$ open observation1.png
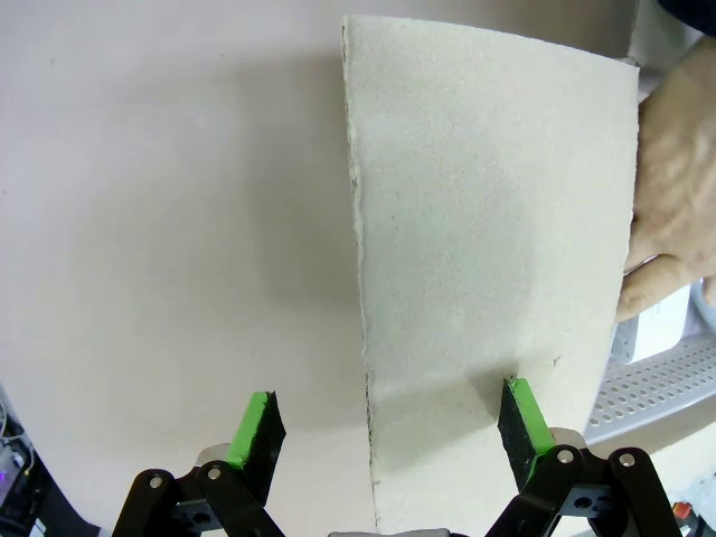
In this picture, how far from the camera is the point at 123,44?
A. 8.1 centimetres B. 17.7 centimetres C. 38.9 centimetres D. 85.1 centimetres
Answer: B. 17.7 centimetres
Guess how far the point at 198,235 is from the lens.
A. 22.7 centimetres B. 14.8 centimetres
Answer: A. 22.7 centimetres
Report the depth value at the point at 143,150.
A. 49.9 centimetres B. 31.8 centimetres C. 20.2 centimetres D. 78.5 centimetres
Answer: C. 20.2 centimetres
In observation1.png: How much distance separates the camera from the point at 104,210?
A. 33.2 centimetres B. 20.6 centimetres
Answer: B. 20.6 centimetres
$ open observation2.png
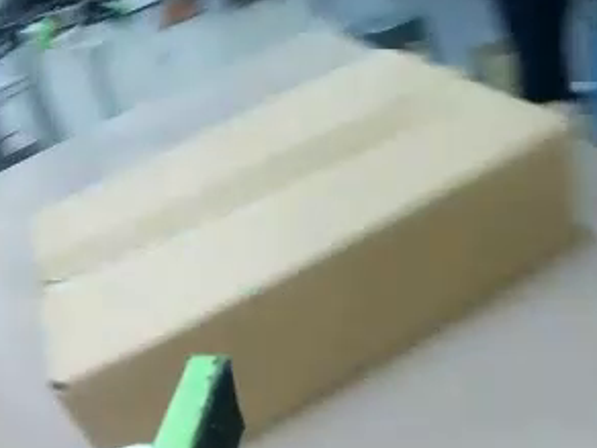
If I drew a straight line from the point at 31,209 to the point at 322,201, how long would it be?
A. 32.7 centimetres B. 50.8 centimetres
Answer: B. 50.8 centimetres
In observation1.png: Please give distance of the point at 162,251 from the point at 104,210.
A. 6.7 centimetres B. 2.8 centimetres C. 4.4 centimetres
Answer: C. 4.4 centimetres
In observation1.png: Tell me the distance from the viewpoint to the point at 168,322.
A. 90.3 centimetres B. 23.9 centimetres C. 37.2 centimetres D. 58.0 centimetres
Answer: B. 23.9 centimetres
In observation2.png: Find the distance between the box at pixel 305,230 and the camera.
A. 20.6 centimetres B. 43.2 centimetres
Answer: B. 43.2 centimetres
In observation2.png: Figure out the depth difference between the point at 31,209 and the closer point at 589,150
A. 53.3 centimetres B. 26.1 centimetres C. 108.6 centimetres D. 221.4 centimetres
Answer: B. 26.1 centimetres
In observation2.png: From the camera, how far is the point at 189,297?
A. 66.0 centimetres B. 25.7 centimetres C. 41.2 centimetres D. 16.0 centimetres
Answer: C. 41.2 centimetres
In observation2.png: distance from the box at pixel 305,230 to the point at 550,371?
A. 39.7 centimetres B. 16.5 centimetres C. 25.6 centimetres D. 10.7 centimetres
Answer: B. 16.5 centimetres
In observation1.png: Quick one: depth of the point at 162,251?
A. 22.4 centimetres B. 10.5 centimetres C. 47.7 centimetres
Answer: A. 22.4 centimetres
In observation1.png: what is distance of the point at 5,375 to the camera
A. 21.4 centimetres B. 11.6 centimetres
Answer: A. 21.4 centimetres
